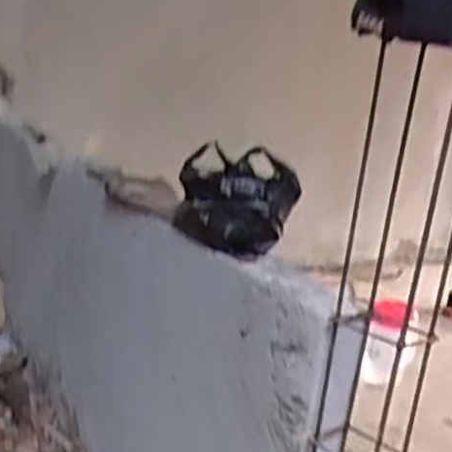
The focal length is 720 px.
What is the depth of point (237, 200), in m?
1.133
